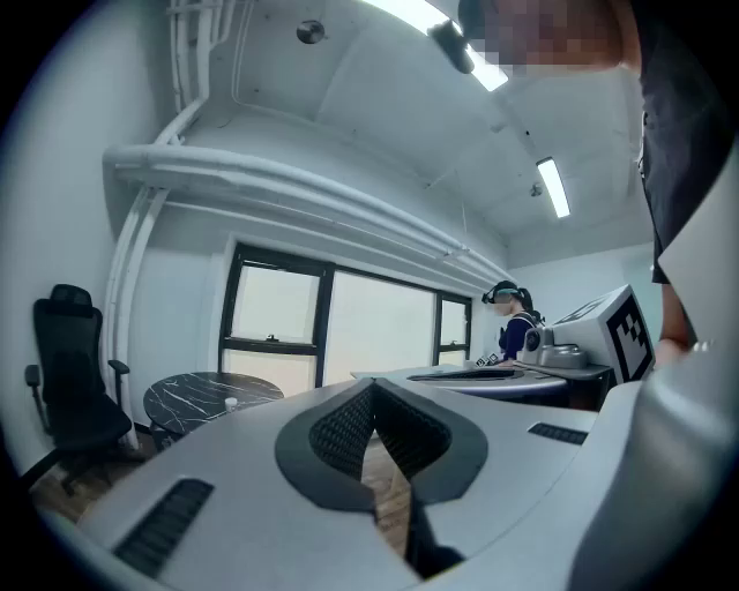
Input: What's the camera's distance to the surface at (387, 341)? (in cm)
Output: 202.4 centimeters
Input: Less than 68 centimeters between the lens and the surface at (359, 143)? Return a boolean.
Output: False
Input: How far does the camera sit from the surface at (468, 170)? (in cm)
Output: 180.8 centimeters
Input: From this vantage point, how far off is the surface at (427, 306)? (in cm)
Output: 241.2 centimeters
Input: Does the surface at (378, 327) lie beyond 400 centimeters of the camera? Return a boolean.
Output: False
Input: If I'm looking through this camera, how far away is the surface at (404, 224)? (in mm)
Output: 1257 millimeters
